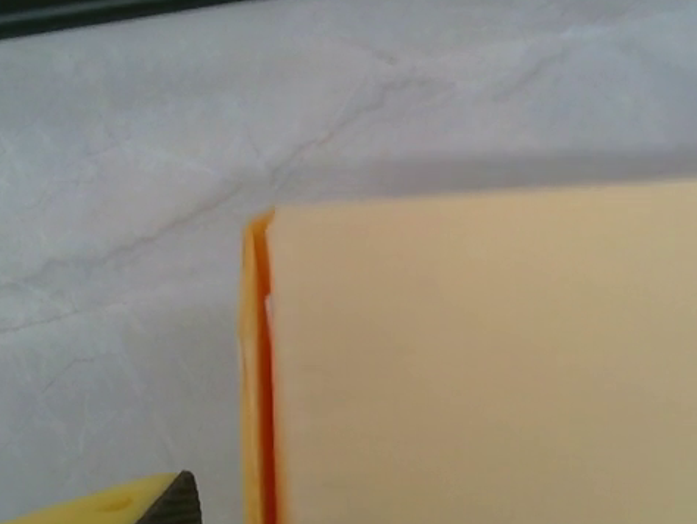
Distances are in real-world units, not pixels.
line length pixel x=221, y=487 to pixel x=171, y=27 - 16.4cm
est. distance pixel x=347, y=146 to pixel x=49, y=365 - 11.1cm
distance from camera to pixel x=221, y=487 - 14.1cm
